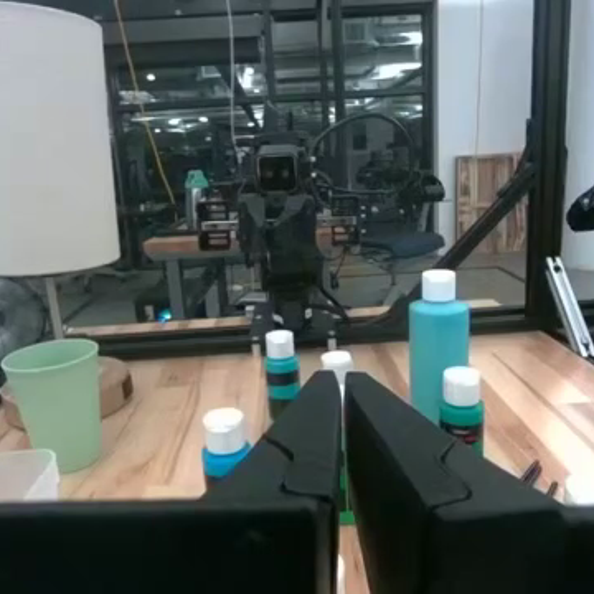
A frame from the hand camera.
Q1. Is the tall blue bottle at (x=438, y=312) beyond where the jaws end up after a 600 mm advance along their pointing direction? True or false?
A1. false

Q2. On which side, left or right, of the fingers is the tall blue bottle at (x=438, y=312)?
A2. right

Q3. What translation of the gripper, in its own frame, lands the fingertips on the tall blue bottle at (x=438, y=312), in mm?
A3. right 98 mm; down 101 mm; forward 310 mm

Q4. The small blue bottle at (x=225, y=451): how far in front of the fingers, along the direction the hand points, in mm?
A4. ~199 mm

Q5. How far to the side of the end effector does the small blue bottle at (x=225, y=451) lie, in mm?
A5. left 62 mm

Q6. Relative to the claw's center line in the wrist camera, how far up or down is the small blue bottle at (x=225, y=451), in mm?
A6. down 156 mm

